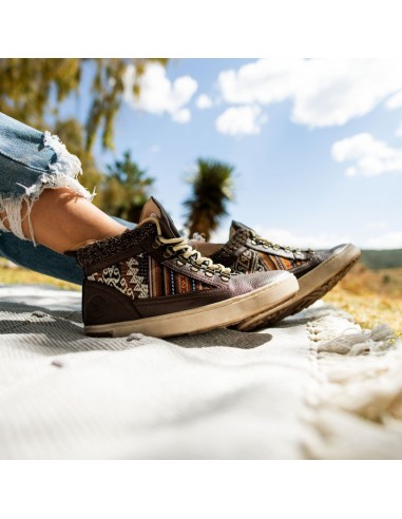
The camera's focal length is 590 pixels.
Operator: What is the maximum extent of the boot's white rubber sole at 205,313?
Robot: ~27.2 cm
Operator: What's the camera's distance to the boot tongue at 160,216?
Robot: ~77.6 cm
